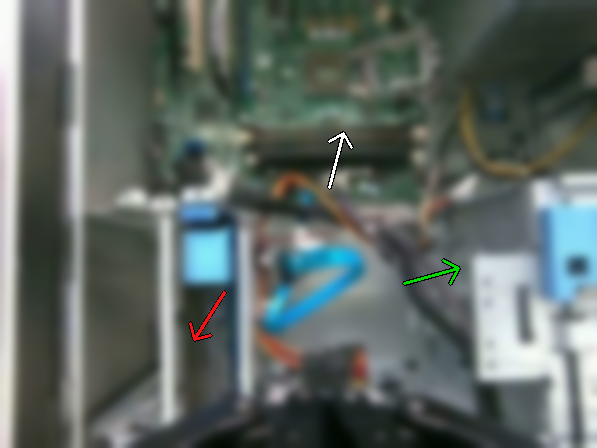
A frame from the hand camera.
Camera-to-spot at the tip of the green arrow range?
0.267 meters.

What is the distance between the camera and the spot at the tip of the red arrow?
0.189 meters.

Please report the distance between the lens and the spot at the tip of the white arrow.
0.327 meters.

